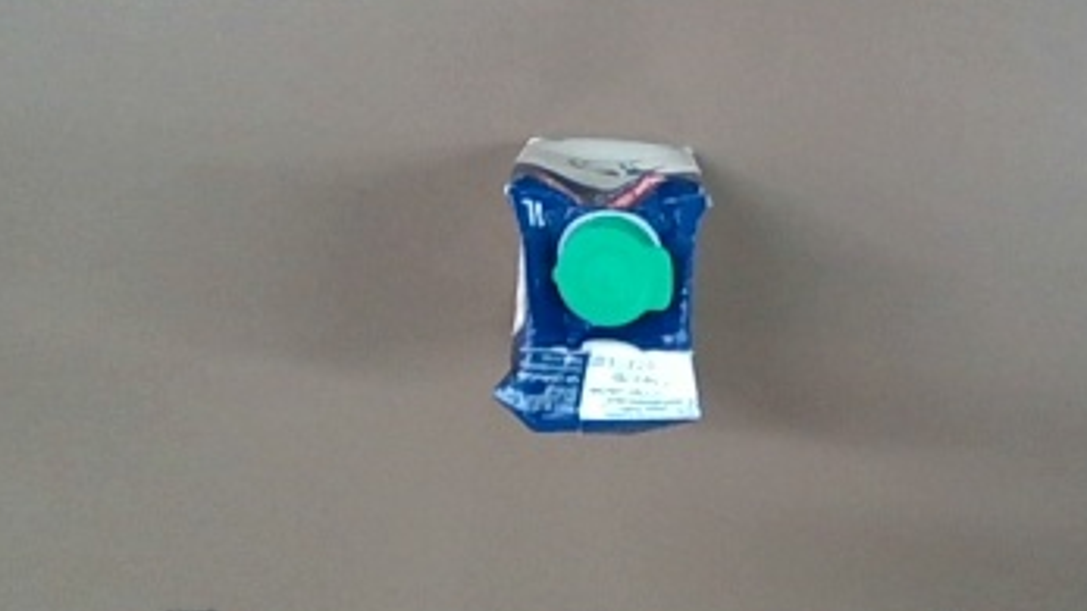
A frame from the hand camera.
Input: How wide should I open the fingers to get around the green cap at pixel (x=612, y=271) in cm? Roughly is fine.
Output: About 3 centimetres
